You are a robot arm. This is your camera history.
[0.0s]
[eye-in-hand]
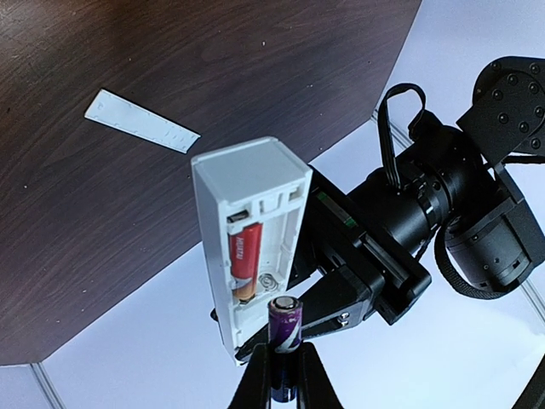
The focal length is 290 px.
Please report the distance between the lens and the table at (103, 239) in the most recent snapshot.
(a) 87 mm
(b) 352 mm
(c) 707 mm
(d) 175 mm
(b)

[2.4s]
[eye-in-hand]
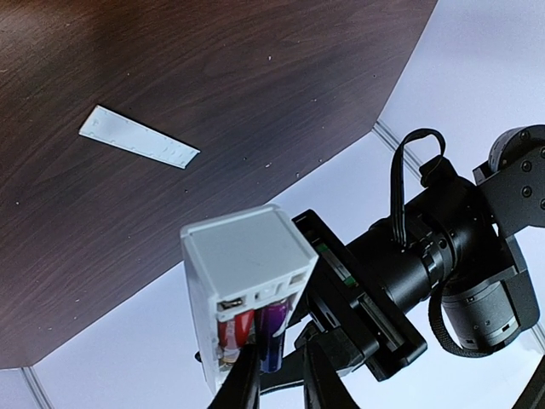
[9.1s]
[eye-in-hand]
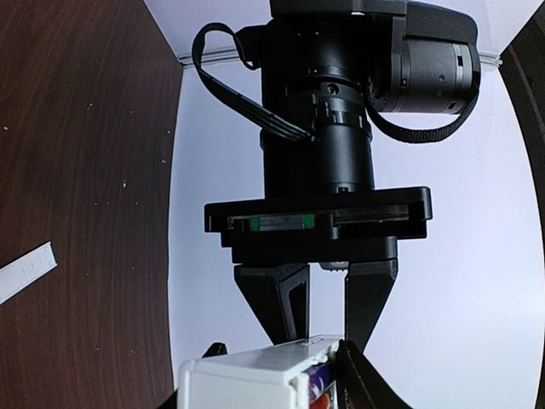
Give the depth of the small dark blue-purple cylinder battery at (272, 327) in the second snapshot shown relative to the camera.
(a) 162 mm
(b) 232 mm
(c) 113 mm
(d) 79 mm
(d)

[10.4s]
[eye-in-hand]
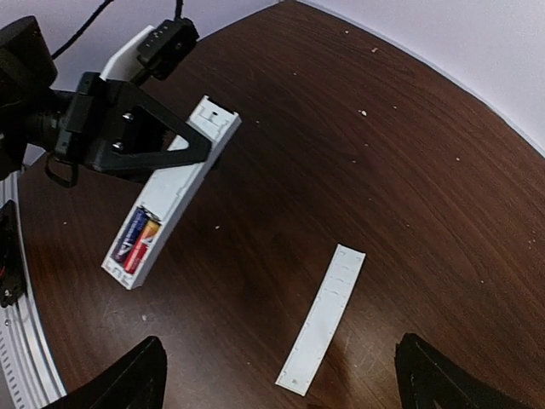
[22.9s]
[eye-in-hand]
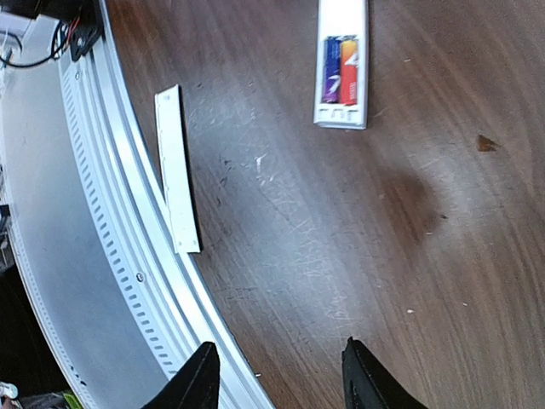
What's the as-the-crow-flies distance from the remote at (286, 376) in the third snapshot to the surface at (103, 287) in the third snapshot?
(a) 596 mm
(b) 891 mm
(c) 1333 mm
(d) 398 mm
(d)

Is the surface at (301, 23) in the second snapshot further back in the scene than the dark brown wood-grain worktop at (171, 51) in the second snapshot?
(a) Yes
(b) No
(a)

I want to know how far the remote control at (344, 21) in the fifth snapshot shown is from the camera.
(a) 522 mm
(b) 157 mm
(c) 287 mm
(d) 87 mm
(b)

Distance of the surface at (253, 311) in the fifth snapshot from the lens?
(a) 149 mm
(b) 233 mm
(b)

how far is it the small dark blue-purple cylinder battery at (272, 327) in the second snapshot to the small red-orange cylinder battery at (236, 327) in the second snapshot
13 mm.

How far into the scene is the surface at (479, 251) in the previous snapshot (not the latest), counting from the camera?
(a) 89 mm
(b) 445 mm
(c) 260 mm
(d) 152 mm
(c)

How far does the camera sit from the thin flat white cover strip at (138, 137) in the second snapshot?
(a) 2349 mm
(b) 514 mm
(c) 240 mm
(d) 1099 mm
(c)

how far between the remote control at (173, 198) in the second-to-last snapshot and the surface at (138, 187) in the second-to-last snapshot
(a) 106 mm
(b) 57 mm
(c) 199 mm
(c)

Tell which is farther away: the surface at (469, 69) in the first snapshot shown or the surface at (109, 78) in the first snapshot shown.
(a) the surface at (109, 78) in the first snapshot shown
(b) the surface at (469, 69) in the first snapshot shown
(b)

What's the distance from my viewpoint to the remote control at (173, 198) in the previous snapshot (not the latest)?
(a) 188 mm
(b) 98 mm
(a)

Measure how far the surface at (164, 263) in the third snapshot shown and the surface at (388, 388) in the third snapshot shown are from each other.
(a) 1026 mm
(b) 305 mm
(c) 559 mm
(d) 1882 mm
(c)

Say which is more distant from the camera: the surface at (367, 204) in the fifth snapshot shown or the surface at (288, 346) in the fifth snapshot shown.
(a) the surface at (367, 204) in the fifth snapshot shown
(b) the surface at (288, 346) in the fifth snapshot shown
(b)

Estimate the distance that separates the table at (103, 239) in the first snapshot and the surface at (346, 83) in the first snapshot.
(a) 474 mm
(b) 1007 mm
(a)

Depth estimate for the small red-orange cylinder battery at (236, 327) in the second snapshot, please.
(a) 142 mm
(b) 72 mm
(b)

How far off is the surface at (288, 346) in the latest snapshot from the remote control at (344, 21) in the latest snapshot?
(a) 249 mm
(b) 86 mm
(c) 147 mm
(a)

